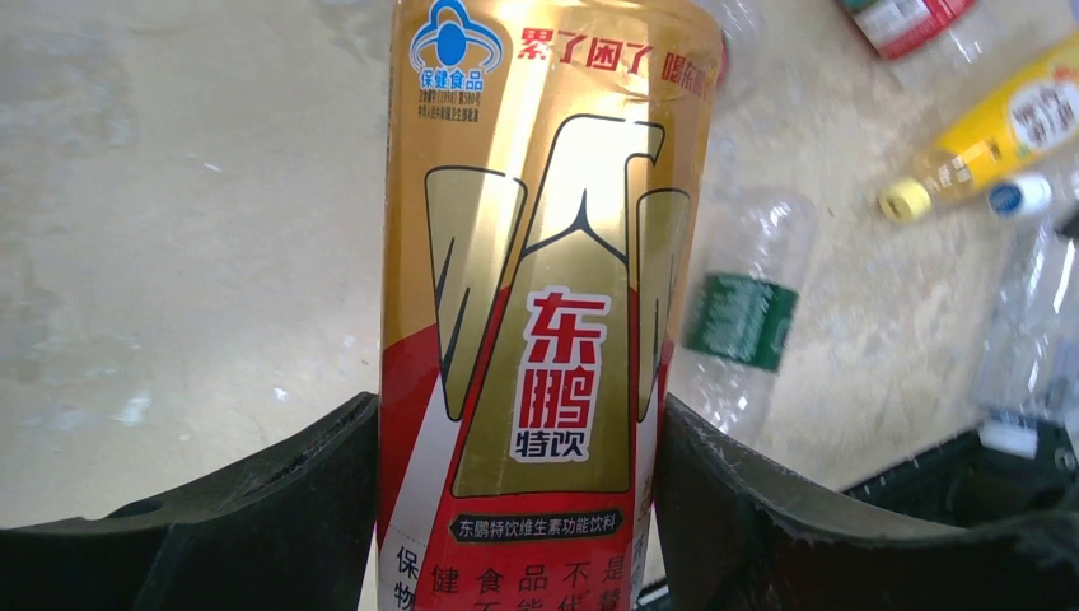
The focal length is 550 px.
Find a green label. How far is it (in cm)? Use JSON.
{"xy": [743, 306], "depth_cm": 34.5}
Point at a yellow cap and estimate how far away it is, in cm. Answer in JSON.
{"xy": [905, 200], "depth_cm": 39.4}
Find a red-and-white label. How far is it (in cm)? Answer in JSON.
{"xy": [901, 24], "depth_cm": 37.9}
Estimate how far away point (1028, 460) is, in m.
0.406
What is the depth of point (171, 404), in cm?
34.6
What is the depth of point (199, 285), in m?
0.348
